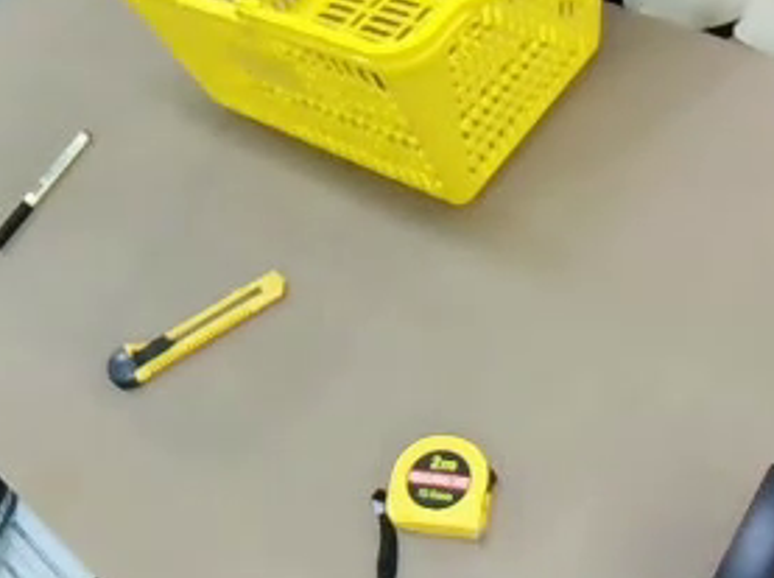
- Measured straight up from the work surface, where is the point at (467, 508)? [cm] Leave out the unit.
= 2.3
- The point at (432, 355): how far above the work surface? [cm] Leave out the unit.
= 0.0
